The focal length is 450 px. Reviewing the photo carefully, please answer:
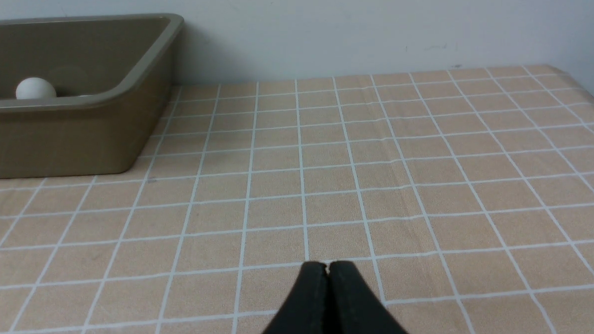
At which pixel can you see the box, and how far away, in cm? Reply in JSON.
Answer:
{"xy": [79, 130], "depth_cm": 38.5}

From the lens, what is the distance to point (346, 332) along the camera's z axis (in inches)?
3.19

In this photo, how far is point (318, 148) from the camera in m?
0.45

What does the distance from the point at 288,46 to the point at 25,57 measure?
31.3cm

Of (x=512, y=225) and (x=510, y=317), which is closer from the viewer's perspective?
(x=510, y=317)

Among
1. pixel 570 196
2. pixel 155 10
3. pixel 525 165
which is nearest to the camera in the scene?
pixel 570 196

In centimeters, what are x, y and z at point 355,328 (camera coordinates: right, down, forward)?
(1.1, 2.9, 8.2)

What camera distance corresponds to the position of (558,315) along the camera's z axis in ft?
0.89

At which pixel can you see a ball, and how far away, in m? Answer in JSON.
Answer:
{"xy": [35, 88], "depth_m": 0.524}

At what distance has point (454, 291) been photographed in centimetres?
29.2

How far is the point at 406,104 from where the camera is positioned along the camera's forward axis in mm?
508

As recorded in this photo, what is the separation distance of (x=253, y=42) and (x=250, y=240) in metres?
0.30

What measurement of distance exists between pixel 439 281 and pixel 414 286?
1.8 cm

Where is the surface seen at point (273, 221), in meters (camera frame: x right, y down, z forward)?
(-0.019, 0.044, 0.362)

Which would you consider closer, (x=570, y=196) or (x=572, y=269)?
(x=572, y=269)

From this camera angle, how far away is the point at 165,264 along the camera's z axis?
0.33 metres

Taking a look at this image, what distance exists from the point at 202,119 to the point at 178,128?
0.097ft

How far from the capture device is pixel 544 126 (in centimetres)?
45.0

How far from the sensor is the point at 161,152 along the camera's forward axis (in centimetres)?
46.1
